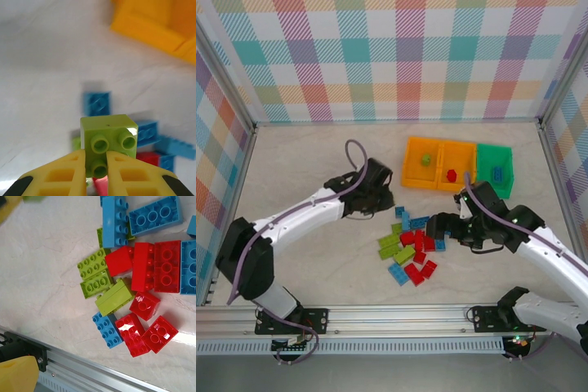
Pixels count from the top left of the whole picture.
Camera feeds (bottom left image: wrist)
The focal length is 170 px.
Moving straight along its axis, the tool tip reaches the level of the legos seen at (139, 277) after fifteen centimetres.
The TCP must translate sideways to align with the legos seen at (139, 277), by three centimetres right.
